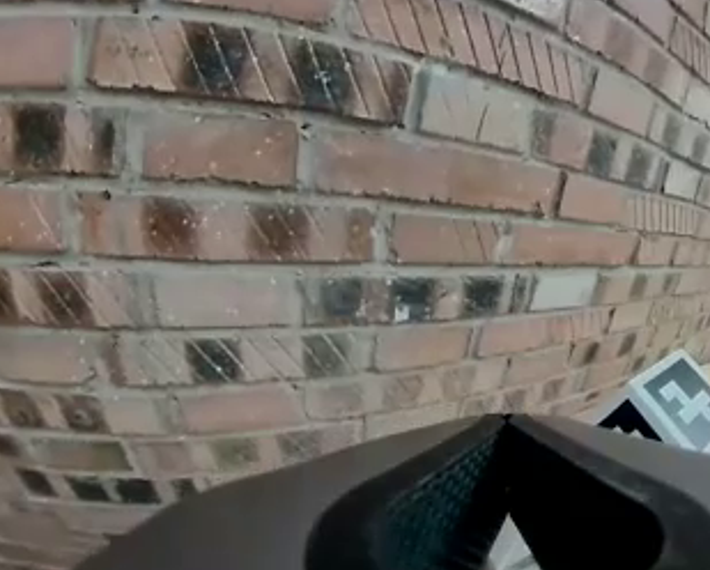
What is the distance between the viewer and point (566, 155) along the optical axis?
294mm

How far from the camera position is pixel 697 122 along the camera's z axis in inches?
11.70

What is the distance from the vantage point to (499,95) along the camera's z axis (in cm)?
25.9

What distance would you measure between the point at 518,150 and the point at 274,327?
27.6 cm

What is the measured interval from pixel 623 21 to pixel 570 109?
12.7 cm

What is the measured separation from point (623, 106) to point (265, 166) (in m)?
0.374

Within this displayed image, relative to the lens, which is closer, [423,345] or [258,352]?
[258,352]

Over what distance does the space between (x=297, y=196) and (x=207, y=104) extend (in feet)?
0.302

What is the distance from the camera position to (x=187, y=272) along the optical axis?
28.8 cm

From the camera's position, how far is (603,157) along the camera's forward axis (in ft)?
0.990

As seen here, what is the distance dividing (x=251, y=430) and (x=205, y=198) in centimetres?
23.5

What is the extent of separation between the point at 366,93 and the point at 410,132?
0.047 meters

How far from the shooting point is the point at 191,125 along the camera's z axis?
240 millimetres

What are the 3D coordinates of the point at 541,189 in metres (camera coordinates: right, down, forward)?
(0.184, -0.099, 0.308)

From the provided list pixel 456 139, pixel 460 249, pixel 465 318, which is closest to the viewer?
pixel 456 139

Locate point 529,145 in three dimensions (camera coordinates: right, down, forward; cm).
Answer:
(15.9, -13.6, 28.5)

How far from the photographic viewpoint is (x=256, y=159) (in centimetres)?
25.9

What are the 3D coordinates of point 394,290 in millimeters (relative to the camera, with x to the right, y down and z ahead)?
(36, 6, 330)

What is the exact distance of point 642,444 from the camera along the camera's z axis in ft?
0.213

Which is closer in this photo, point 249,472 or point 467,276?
point 467,276

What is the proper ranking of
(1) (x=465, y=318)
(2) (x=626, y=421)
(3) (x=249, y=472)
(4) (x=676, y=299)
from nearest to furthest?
(2) (x=626, y=421) < (1) (x=465, y=318) < (3) (x=249, y=472) < (4) (x=676, y=299)

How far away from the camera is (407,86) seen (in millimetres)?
248

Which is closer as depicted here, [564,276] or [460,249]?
[460,249]
